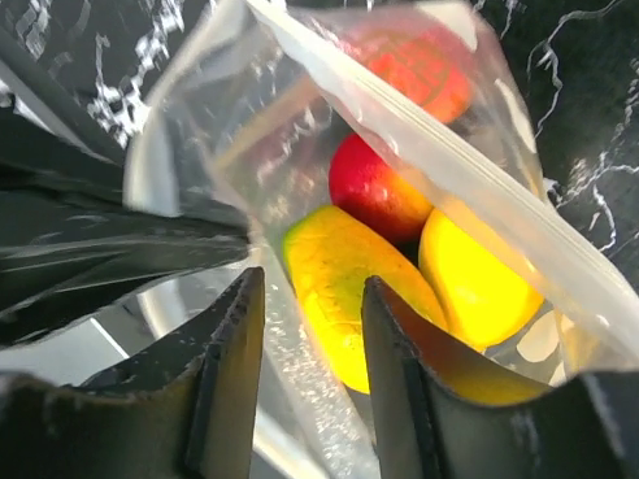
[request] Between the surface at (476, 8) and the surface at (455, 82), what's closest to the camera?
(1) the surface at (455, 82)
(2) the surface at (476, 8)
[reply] (1)
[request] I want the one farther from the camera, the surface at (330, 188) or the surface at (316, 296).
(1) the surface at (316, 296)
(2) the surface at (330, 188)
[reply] (2)
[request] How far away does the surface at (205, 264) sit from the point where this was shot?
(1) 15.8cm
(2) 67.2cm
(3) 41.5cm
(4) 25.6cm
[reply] (1)
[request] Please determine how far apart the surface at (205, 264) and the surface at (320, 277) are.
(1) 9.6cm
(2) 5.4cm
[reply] (1)
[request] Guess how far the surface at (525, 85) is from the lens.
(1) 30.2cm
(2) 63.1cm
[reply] (1)
